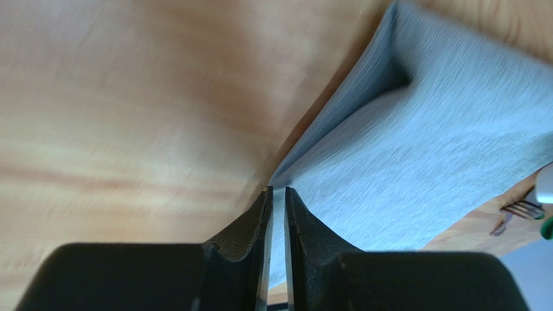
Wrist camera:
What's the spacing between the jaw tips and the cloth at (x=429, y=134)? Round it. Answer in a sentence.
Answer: I estimate 9 cm.
